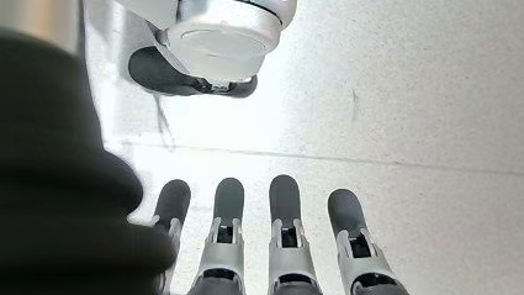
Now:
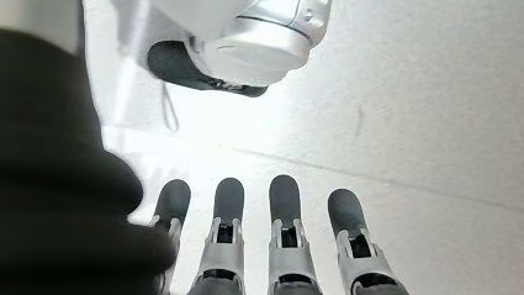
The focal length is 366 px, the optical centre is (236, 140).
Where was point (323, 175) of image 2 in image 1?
[324, 166]
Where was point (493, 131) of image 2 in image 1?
[494, 98]
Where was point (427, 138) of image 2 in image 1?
[426, 114]
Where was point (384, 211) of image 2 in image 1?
[392, 195]
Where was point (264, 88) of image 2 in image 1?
[249, 83]
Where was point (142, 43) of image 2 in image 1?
[121, 54]
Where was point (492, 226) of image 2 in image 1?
[506, 196]
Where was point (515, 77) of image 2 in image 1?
[509, 39]
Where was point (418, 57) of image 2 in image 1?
[406, 32]
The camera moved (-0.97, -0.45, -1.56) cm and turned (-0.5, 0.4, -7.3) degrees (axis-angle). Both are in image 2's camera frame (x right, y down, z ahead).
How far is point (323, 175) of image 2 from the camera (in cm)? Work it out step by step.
Same point in image 1: (324, 166)
Lens distortion: small
Corrected for the turn = (324, 166) rotated by (0.5, -0.4, 7.3) degrees = (317, 174)
Parallax in x = 317 − 323 = -6 px, too small to triangulate
Estimated depth ≈ 51.1 cm
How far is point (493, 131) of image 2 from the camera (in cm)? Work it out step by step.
Same point in image 1: (494, 98)
Lens distortion: small
Corrected for the turn = (494, 98) rotated by (0.5, -0.4, 7.3) degrees = (494, 128)
Parallax in y = 128 − 131 = -3 px, too small to triangulate
Estimated depth ≈ 51.1 cm
